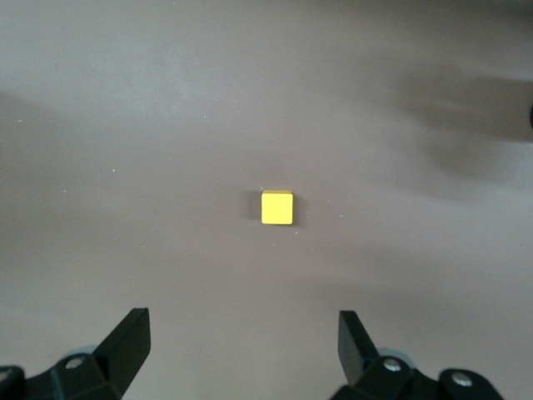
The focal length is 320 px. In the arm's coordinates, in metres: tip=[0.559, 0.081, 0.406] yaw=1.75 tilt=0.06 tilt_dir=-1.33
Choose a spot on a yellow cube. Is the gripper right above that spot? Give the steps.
Yellow cube: pixel (276, 202)
Where the gripper would land: (273, 211)
Offset right in the picture ≈ 0.005 m
Offset up in the picture ≈ 0.015 m
Picture right, in the arm's axes = (cos(yaw), sin(yaw)) = (cos(1.75), sin(1.75)) = (-0.178, 0.984)
Picture up, in the arm's axes = (-sin(yaw), cos(yaw)) = (-0.984, -0.178)
Move = offset right * picture right + offset up * picture up = 0.005 * (-0.178, 0.984) + 0.015 * (-0.984, -0.178) = (-0.016, 0.002) m
Goal = tip + move = (0.559, 0.081) + (-0.016, 0.002) = (0.543, 0.083) m
Length of the move = sqrt((-0.016)^2 + 0.002^2) = 0.016 m
Lined up (within 0.02 m)? 0.016 < 0.02, so yes
